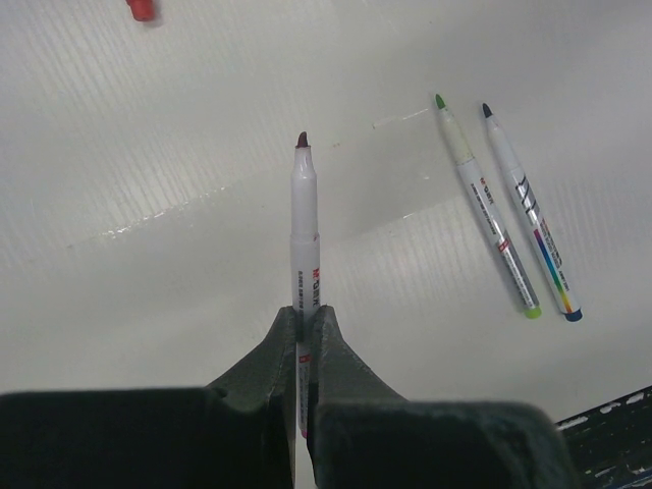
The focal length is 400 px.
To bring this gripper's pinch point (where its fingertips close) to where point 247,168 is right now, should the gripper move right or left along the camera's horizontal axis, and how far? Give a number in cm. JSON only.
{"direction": "left", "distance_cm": 3.3}

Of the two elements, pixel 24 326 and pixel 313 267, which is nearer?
pixel 313 267

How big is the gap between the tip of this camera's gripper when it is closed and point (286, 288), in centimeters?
6.7

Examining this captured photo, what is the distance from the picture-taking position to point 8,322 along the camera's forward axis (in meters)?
0.203

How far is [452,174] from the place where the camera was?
20.6 centimetres

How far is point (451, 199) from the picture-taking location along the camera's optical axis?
20.9 centimetres

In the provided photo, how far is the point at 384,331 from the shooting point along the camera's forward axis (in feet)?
0.739

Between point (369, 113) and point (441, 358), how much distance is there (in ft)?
0.474

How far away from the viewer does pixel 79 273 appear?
0.200 m

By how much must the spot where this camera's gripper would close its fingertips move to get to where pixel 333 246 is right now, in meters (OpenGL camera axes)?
(0.009, 0.026, -0.062)

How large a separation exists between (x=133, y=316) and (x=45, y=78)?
120 millimetres

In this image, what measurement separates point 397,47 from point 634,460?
1.012 ft

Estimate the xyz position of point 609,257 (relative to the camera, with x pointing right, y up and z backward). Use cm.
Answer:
(16.2, -0.5, -22.8)

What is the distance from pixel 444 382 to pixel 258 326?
11.7 cm

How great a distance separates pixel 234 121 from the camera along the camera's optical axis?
0.190 meters

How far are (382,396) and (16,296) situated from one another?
0.213 m

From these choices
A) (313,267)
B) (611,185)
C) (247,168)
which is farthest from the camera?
(611,185)

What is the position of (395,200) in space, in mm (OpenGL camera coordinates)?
(34, 25, -207)

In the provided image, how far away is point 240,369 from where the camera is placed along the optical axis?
89 mm

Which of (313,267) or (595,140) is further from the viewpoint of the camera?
(595,140)

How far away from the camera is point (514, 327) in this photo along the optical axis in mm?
233

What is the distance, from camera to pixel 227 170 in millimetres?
195

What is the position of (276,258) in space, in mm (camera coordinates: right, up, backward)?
(-29, -5, -208)

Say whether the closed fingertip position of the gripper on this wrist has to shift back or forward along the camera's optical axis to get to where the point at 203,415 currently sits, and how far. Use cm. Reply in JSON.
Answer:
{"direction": "back", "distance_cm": 11.2}

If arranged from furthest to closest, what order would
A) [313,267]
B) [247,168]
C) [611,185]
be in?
[611,185]
[247,168]
[313,267]

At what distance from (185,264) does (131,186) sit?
4.6 centimetres

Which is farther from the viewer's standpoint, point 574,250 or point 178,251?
point 574,250
